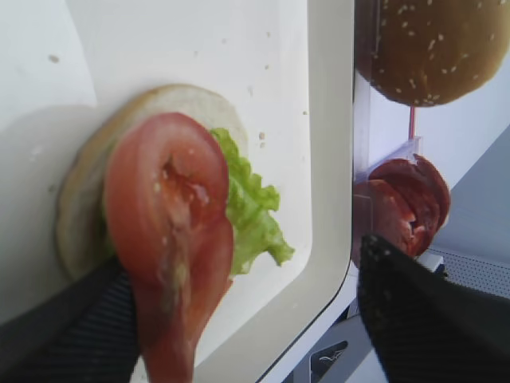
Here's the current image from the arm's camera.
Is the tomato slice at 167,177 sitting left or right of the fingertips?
left
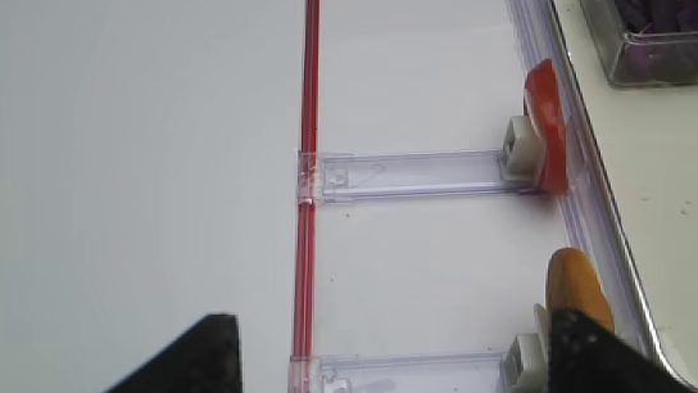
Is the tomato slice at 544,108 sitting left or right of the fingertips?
right
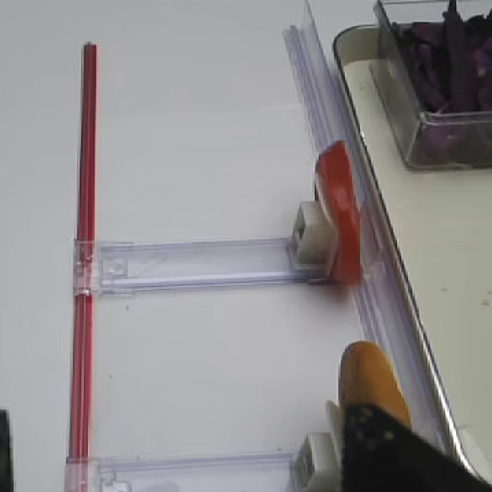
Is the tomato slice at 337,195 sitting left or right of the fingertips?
right
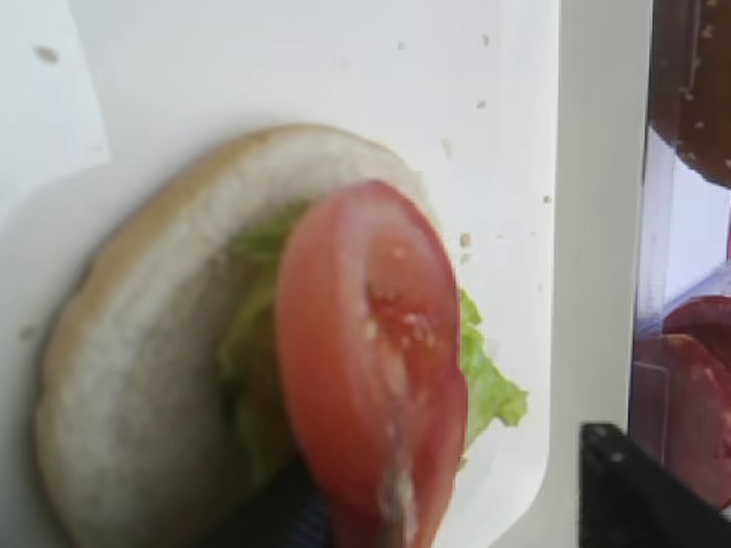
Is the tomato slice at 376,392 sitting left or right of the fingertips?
left
